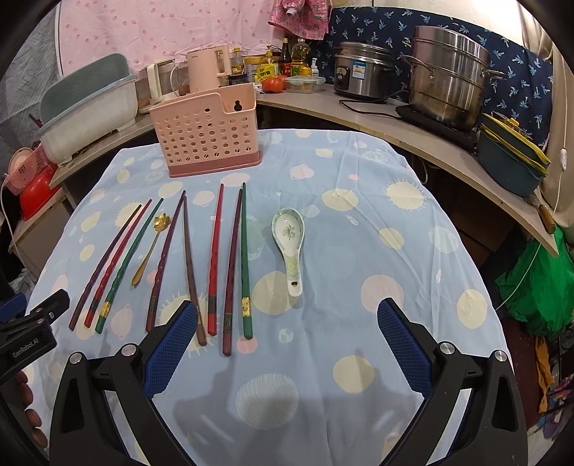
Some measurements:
Estimate depth: the spot at (208, 357).
Options: 100 mm | 61 mm | 37 mm | 165 mm
Answer:
165 mm
What's the depth of the spot at (234, 421) in this frame?
Options: 178 mm | 90 mm | 64 mm | 126 mm
Answer:
126 mm
How much distance separates the camera from the spot at (136, 254)?
Options: 246 mm | 461 mm
Answer:
246 mm
depth of the spot at (382, 383)
Options: 143 mm | 216 mm | 94 mm
Answer:
143 mm
the depth at the spot at (353, 299)?
Options: 46 mm | 429 mm | 203 mm | 96 mm
Answer:
203 mm
